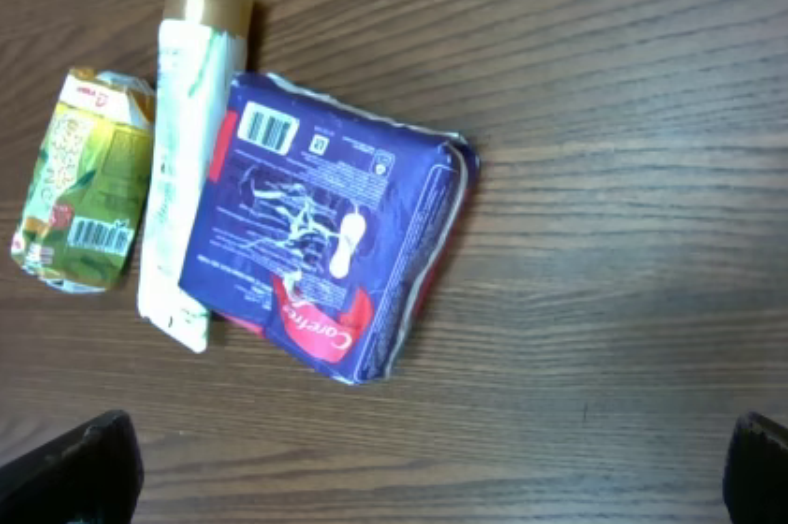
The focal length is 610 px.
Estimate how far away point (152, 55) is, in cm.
40.2
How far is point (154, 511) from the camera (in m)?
0.404
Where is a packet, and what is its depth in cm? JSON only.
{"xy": [83, 208], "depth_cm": 36.6}
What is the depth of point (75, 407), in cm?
43.0
